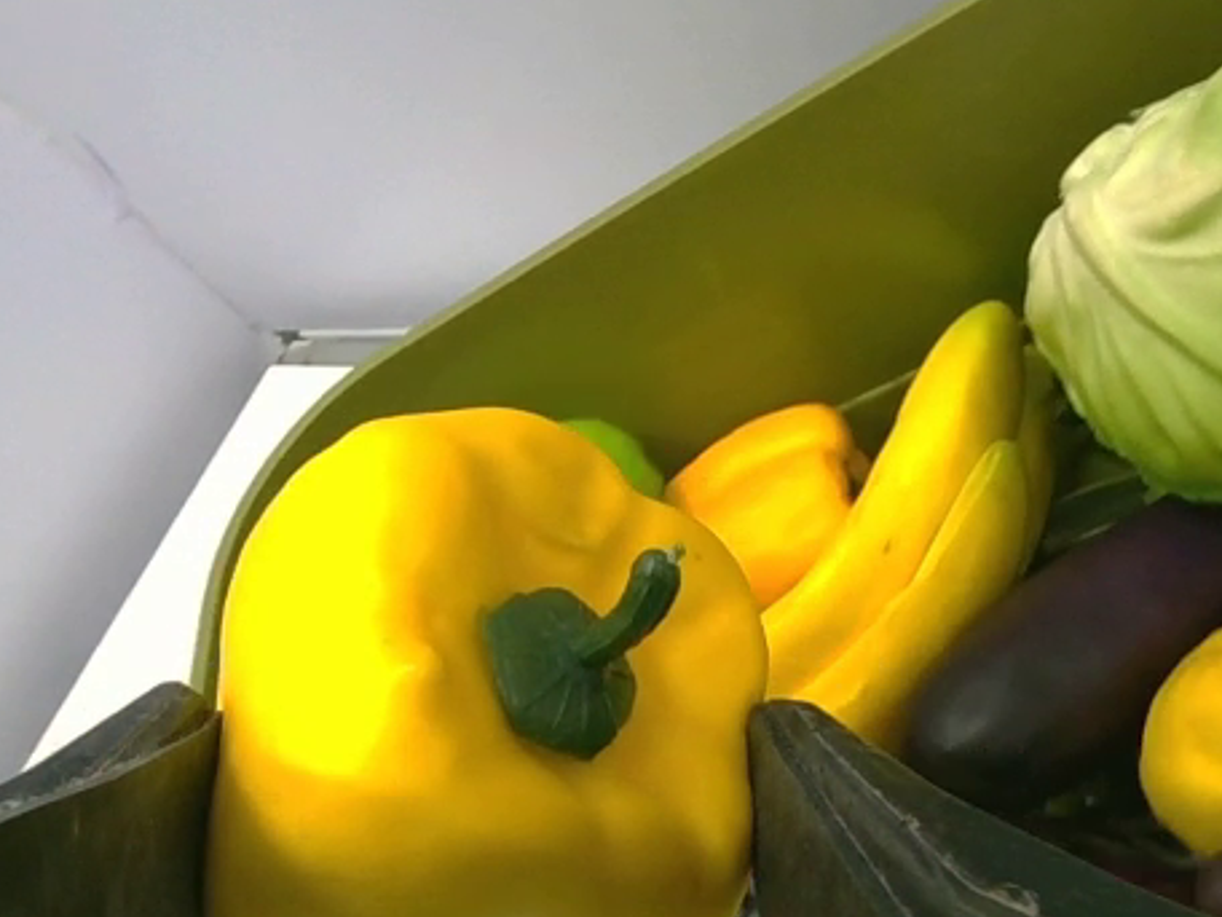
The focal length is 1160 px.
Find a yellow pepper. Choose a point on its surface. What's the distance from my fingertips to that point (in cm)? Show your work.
Where the fingertips would meet: at (486, 718), depth ≈ 14.9 cm
Yellow pepper: at (494, 663), depth ≈ 12.0 cm
Forward = object depth − fingertip depth = 12.0 − 14.9 = -2.9 cm
Right of the fingertips ≈ 0.1 cm
Down from the fingertips ≈ -0.9 cm
Total distance = √(forward² + right² + down²) = √((-2.9)² + 0.1² + (-0.9)²) = 3.0 cm
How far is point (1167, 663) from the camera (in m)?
0.28
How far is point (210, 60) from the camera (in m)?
0.60
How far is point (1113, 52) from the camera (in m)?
0.30
